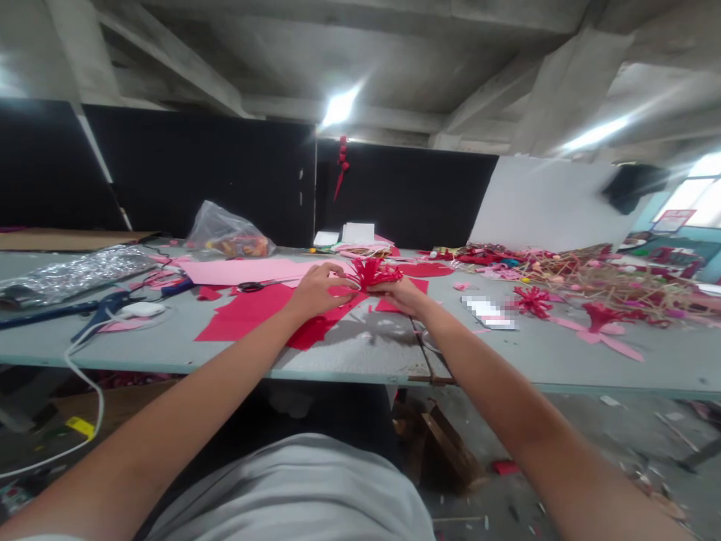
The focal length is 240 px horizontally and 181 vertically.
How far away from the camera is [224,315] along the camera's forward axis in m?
0.481

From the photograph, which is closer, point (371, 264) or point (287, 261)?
point (371, 264)

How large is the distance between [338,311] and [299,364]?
0.191 metres

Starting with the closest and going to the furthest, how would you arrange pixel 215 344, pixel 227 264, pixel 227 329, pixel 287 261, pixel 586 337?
pixel 215 344
pixel 227 329
pixel 586 337
pixel 227 264
pixel 287 261

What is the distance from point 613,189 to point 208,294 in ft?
5.727

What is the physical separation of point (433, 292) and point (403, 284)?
0.289 m

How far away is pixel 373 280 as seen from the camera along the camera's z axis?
465 mm

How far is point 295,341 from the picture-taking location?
0.410 meters

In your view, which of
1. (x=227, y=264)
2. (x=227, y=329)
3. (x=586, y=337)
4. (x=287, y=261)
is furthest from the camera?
(x=287, y=261)

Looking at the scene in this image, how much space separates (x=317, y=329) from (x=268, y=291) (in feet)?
0.771

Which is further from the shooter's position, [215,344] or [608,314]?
[608,314]

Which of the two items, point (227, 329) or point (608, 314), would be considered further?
point (608, 314)

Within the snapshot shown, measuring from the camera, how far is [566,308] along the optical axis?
0.645m

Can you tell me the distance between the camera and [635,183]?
1057 mm

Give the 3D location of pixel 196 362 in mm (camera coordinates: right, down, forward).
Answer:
(-240, 179, 343)

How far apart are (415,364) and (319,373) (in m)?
0.152

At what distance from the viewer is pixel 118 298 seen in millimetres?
486

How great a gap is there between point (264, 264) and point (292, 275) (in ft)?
0.460

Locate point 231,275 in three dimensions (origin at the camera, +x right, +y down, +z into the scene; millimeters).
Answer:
(-353, 21, 648)

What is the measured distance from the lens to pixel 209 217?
0.798 metres

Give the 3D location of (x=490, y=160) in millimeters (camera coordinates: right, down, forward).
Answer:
(571, -639, 1035)

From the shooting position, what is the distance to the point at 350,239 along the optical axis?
1.119m

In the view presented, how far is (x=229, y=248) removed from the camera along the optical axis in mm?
838
